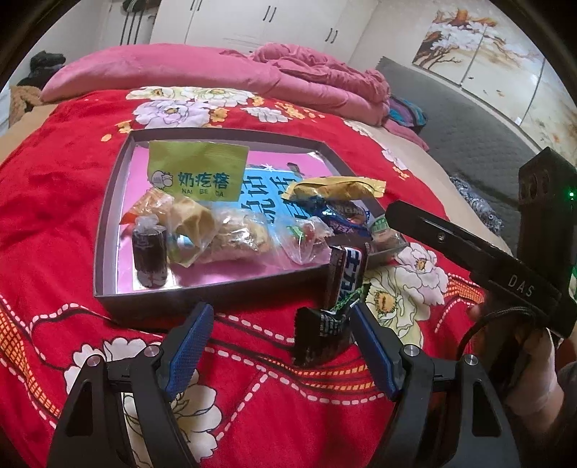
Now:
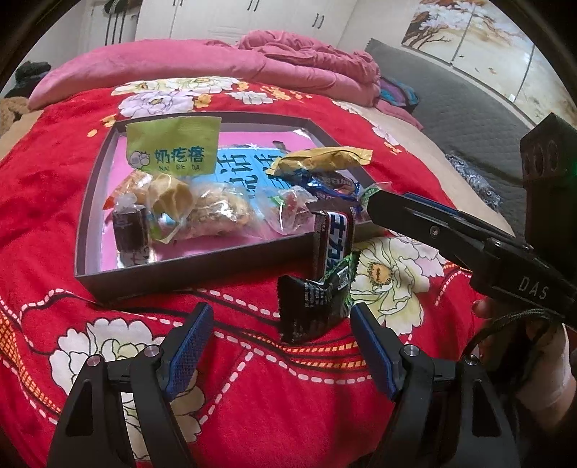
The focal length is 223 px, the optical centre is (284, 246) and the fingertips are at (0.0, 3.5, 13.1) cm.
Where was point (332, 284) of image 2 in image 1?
[345, 315]
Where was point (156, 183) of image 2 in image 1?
[179, 207]
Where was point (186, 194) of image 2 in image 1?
[209, 220]
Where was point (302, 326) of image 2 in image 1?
[314, 352]
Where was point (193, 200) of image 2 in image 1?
[215, 226]
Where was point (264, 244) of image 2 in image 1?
[283, 274]
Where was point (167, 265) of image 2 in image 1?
[187, 291]
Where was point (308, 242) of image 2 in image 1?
[323, 274]
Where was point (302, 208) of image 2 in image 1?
[318, 239]
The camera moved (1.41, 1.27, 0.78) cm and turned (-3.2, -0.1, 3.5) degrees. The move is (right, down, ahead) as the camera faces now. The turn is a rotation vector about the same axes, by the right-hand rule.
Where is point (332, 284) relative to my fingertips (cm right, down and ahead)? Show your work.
Match in image 1: (345, 315)
Lens distortion: too large to triangulate
Depth ≈ 14.2 cm
Right of the camera = (x − centre x) × depth / focal length = (332 − 284) × 14.2 / 223 = 3.1 cm
Down from the camera = (y − centre y) × depth / focal length = (284 − 246) × 14.2 / 223 = 2.4 cm
Offset = (right, down, depth) − fingertips = (3.1, 2.4, 14.2) − (0.0, 3.5, 13.1) = (3.1, -1.1, 1.1) cm
Between the fingers? maybe
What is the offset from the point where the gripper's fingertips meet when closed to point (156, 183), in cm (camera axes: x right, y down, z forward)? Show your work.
Match in image 1: (179, 207)
Lens distortion: too large to triangulate
Depth ≈ 12.7 cm
Right of the camera ≈ -8.5 cm
Down from the camera ≈ -4.3 cm
Offset = (right, down, depth) − fingertips = (-8.5, -4.3, 12.7) − (0.0, 3.5, 13.1) = (-8.5, -7.8, -0.4) cm
Between the fingers? no
